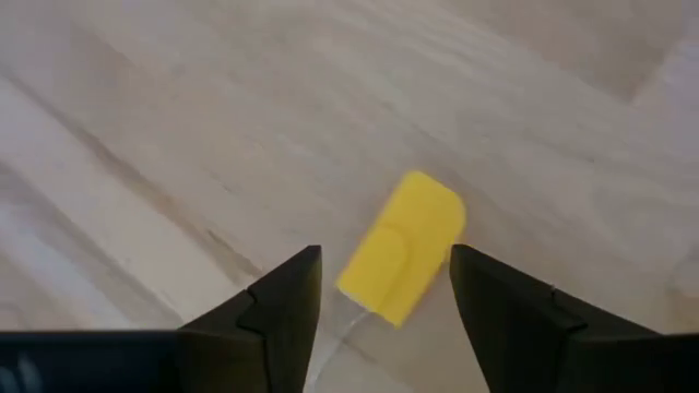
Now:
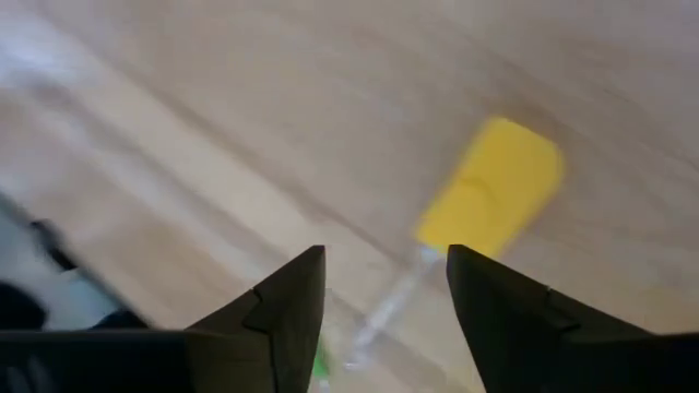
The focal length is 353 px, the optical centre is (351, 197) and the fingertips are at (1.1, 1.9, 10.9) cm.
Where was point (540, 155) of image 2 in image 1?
[448, 204]
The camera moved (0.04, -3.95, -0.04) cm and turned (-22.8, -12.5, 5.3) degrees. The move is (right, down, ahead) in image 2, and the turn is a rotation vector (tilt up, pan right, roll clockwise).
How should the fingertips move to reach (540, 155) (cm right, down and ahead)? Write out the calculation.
Same point in image 1: (448, 204)
Lens distortion: small
Without the rotation = (448, 204) rotated by (22.8, 12.5, -5.3) degrees = (544, 34)
Parallax in y = 34 - 155 = -121 px
Pixels from centre = 34 - 197 = -163 px
Depth = (focal length * move down - pixels from centre * move ahead) / parallax = (353 * (-3.95) - (-163) * (-0.04)) / (-121) = (-1394.35 - 6.52) / (-121) = -1400.87 / (-121) = 11.6 cm
Right of the camera = (x - centre x) * depth / focal length = (540 - 351) * 11.6 / 353 = 6.2 cm
Down from the camera = (y - centre y) * depth / focal length = (155 - 197) * 11.6 / 353 = -1.4 cm
Offset = (right, down, depth) - fingertips = (6.2, -1.4, 11.6) - (1.1, 1.9, 10.9) = (5.1, -3.3, 0.7) cm
Would closing now pinch that exact spot? no
